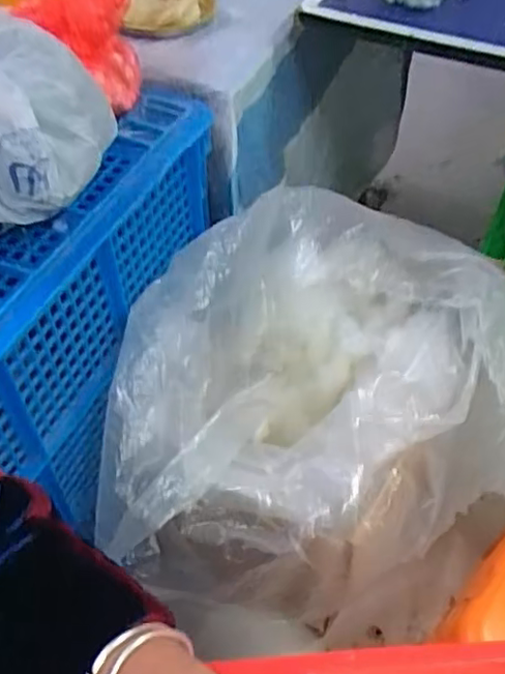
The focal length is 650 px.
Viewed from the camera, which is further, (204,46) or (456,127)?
(456,127)

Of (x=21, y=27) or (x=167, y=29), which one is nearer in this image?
(x=21, y=27)

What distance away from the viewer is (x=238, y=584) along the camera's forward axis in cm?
68.0

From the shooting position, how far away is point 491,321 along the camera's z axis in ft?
2.538

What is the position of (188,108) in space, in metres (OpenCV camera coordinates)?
(-0.070, -0.230, 0.776)

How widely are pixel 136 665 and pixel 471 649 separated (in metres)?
0.186

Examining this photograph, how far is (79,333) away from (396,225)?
1.309ft

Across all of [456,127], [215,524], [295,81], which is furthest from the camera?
[456,127]

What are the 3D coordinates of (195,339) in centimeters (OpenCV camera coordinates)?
(-6.5, 1.0, 73.7)

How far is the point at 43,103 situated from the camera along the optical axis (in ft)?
1.913

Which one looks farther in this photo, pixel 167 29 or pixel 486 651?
pixel 167 29

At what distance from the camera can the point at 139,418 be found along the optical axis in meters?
0.647

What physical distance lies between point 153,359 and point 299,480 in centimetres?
19.7

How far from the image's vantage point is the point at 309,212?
80.9 centimetres

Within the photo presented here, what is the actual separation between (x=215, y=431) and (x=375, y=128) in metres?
0.986

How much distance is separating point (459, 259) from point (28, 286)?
49.5 centimetres

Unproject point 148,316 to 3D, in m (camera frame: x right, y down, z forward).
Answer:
(-0.107, -0.013, 0.683)

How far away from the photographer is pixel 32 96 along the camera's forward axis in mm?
578

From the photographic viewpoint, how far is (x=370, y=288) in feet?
2.613

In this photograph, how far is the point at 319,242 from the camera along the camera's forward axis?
0.823 m

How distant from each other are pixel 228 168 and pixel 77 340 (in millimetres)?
324

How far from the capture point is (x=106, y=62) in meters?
0.738

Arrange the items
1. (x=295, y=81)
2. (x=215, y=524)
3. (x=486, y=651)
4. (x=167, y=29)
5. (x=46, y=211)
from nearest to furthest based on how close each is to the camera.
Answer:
(x=486, y=651) < (x=46, y=211) < (x=215, y=524) < (x=167, y=29) < (x=295, y=81)
